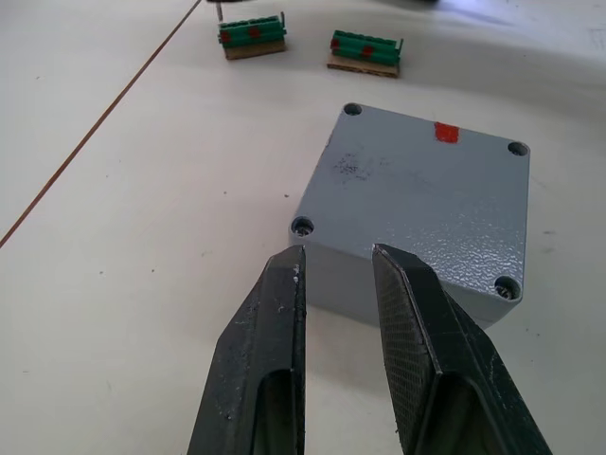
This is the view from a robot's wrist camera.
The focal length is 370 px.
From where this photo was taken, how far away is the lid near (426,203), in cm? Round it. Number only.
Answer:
13
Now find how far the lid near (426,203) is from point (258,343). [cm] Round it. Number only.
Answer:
9
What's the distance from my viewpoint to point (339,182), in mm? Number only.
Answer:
133
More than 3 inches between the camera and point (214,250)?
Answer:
yes
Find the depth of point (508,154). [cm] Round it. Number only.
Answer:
14
